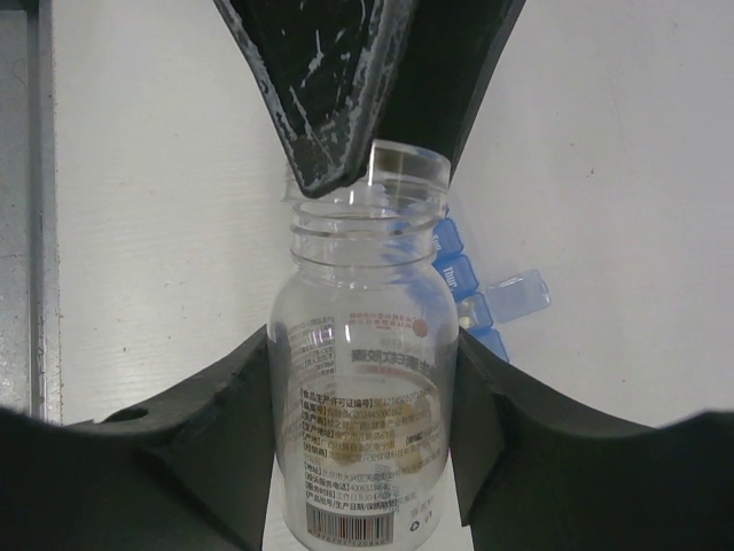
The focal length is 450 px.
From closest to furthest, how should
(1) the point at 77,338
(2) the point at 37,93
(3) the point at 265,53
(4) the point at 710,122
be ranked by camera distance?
1. (3) the point at 265,53
2. (1) the point at 77,338
3. (2) the point at 37,93
4. (4) the point at 710,122

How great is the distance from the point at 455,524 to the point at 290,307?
0.27 m

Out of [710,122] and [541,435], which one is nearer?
[541,435]

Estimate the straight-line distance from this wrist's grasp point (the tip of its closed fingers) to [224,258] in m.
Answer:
0.20

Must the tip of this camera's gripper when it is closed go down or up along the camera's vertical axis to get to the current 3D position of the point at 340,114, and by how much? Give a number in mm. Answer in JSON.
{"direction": "up", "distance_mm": 48}

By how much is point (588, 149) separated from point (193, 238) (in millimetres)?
324

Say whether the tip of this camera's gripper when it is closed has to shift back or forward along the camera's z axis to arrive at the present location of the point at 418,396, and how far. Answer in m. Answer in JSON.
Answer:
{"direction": "back", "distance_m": 0.041}

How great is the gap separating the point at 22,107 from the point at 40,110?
0.01 meters

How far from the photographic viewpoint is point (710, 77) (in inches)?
15.86

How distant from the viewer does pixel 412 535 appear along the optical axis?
0.12 metres

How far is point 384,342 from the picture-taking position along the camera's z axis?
105 mm

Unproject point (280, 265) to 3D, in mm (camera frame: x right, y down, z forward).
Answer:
(-63, -9, 320)

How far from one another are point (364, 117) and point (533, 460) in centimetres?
6.4

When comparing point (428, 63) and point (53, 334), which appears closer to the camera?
point (428, 63)

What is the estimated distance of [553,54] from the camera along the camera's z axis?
0.38 metres

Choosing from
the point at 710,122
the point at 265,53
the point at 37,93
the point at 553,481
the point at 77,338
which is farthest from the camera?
the point at 710,122

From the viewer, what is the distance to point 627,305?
0.35m

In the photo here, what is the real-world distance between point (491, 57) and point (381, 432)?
9.7cm

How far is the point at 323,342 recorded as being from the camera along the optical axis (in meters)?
0.11

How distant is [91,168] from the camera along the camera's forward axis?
312 millimetres

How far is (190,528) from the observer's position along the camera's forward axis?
7.2cm

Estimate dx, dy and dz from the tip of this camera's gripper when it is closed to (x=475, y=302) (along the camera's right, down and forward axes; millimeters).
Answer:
(76, -1, 164)

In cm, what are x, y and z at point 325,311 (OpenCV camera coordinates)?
(-1.0, 0.8, 10.6)

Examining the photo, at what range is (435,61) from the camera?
0.345 feet

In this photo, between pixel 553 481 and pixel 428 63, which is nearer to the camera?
pixel 553 481

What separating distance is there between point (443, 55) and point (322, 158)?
0.04 metres

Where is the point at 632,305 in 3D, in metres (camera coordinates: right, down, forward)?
(0.210, 0.022, 0.353)
